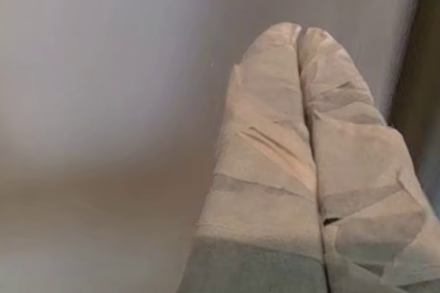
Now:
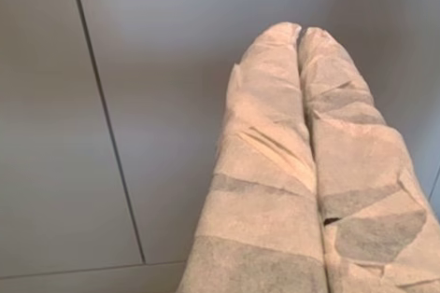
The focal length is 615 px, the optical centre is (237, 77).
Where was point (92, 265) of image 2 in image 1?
out of view
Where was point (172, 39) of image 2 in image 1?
out of view
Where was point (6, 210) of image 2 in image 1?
out of view
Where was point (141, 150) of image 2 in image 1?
out of view
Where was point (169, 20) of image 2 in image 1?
out of view
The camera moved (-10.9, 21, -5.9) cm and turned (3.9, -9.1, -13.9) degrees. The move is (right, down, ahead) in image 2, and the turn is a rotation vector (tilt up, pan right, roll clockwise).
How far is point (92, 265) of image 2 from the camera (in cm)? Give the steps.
In image 1: out of view, so can't triangulate
Depth by eye ≈ 99.9 cm
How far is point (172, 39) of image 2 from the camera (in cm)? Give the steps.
In image 1: out of view, so can't triangulate
Depth by eye ≈ 67.8 cm
